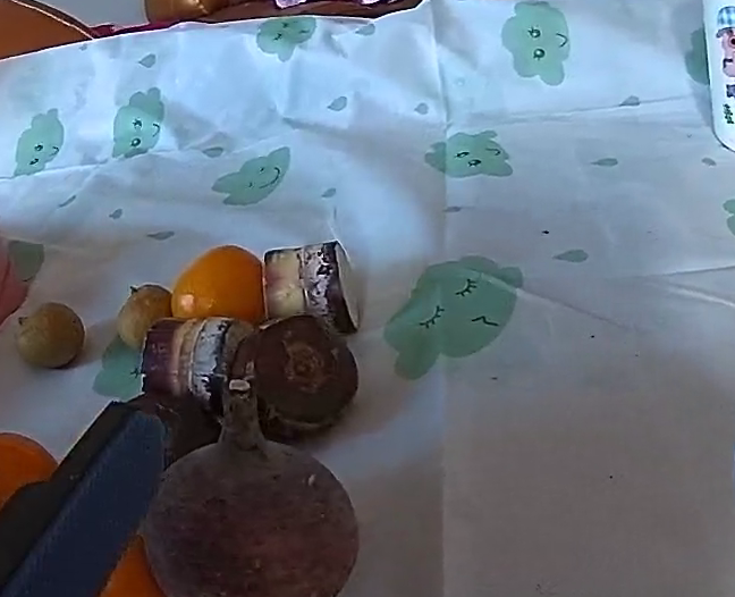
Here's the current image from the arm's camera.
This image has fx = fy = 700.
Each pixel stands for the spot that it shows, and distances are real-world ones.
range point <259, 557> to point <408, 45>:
0.372 m
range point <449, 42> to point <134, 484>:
0.392 m
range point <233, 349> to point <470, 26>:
0.310 m
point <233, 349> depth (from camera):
0.214 m
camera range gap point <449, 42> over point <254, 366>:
0.225 m
